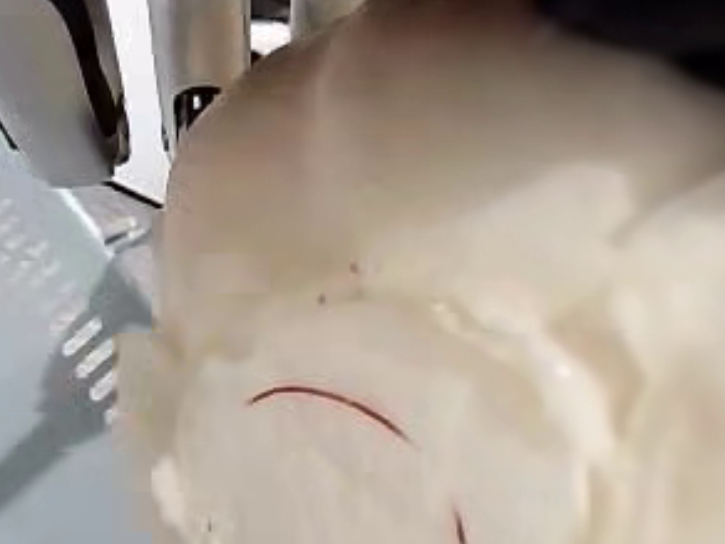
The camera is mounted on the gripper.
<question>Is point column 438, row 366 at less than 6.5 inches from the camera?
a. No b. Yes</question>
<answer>b. Yes</answer>
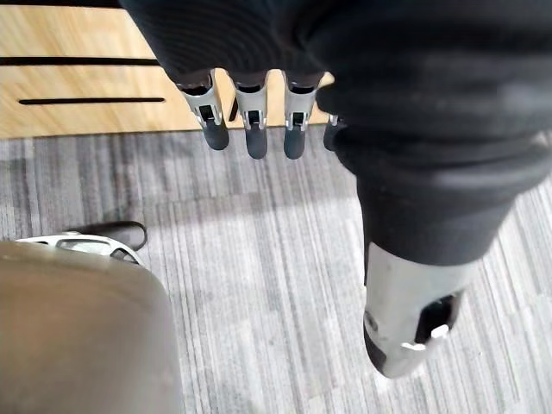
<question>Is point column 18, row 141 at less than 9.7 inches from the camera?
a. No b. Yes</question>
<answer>a. No</answer>
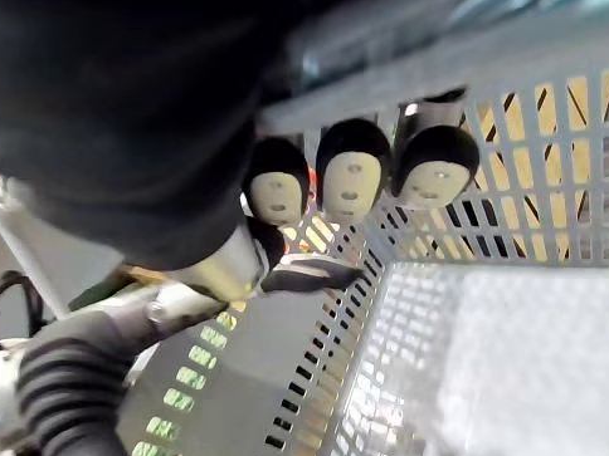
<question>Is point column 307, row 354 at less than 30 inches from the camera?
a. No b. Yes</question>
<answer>b. Yes</answer>
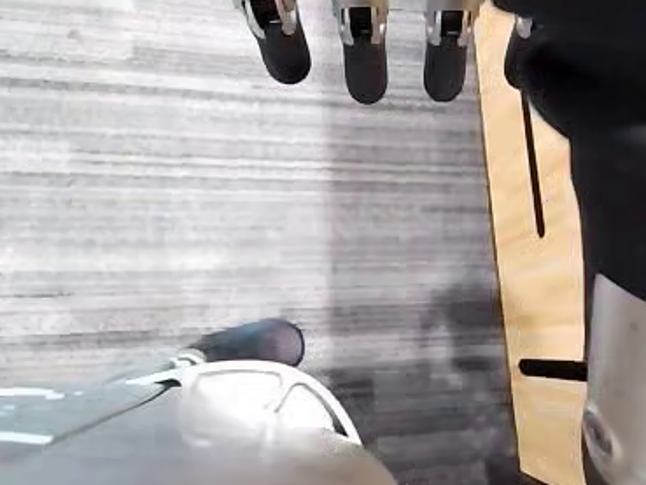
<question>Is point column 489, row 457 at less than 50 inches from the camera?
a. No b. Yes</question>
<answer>b. Yes</answer>
